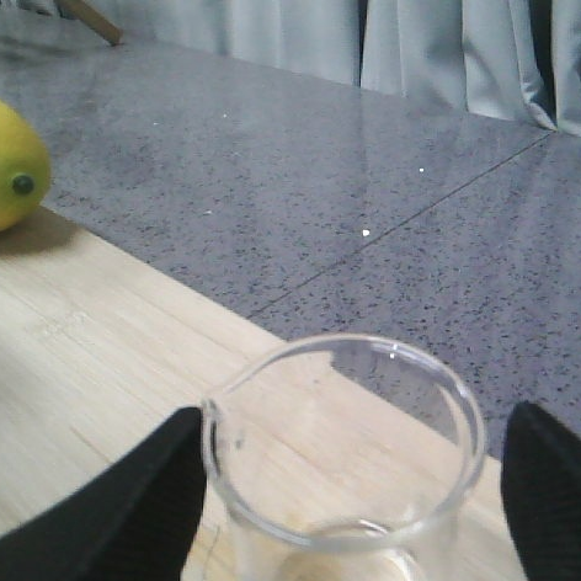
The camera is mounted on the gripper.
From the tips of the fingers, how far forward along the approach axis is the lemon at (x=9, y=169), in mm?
approx. 155 millimetres
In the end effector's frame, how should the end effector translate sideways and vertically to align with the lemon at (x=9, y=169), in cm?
left by 14.5 centimetres, then up by 2.7 centimetres
